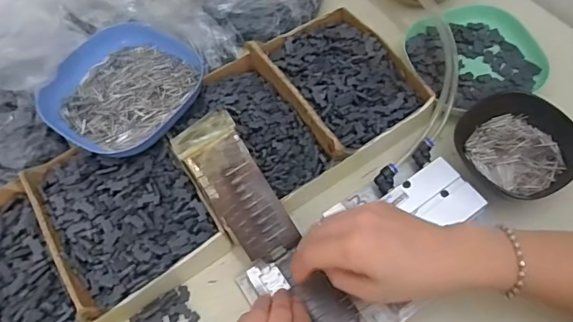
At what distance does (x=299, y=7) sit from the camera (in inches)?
21.89

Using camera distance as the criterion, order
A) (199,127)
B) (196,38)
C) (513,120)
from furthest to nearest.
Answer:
(196,38), (513,120), (199,127)

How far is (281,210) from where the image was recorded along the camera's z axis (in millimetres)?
424

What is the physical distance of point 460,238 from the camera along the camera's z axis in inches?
13.11

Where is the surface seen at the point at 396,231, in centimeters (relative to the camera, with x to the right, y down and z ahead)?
(7.6, 4.9, 32.7)

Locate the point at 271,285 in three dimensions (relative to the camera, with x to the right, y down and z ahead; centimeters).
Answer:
(-1.3, 10.7, 41.6)

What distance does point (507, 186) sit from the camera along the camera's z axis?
0.431 meters

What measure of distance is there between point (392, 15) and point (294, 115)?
21.6 centimetres

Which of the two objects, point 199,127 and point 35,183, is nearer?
point 199,127

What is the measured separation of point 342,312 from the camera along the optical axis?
0.397 metres

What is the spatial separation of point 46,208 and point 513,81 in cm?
47.8

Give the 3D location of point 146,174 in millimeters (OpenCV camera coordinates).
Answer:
(-129, 13, 453)

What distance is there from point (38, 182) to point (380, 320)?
33.6 centimetres

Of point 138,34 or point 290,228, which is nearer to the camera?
point 290,228

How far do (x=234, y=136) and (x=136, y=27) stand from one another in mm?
183

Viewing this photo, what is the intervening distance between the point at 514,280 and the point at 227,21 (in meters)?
0.421

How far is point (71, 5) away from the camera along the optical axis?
53.0cm

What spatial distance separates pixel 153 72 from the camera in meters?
0.495

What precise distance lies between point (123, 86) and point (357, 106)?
236 millimetres

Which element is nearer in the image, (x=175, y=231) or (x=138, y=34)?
(x=175, y=231)

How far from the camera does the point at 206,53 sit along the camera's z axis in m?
0.514

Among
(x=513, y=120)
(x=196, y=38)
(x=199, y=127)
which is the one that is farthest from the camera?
(x=196, y=38)

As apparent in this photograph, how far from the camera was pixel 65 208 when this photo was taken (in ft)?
1.444
